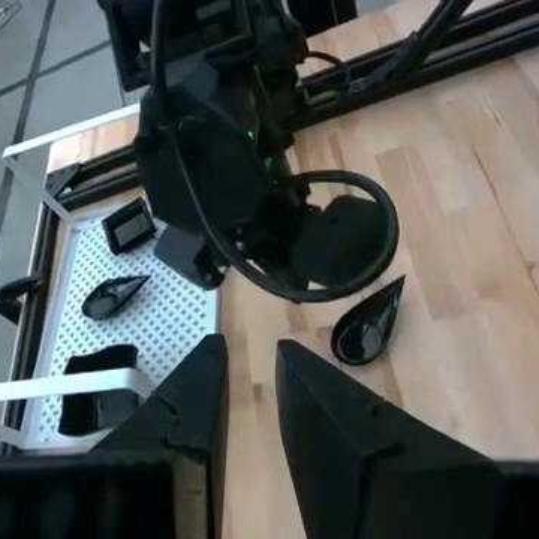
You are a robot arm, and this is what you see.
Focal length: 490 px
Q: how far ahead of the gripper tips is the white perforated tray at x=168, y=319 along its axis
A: 40.1 centimetres.
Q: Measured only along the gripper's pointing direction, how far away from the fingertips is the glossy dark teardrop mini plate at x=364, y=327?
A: 30.8 centimetres.
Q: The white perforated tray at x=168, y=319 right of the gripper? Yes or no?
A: No.
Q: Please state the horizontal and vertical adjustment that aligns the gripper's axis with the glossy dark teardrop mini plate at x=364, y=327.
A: Right 13.1 centimetres; down 14.4 centimetres.
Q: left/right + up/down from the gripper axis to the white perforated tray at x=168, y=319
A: Left 5.9 centimetres; down 18.0 centimetres.
